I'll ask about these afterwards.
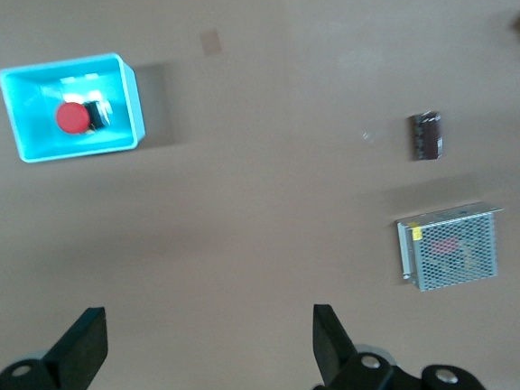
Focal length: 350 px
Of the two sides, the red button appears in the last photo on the left.
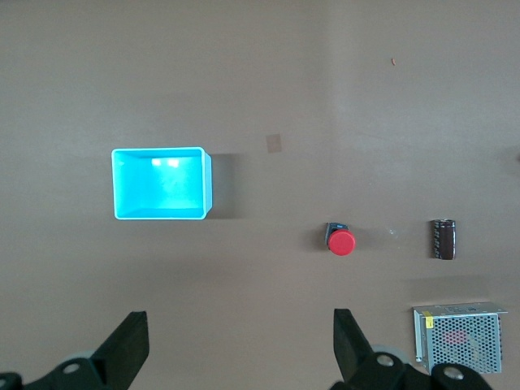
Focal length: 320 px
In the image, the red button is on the right.
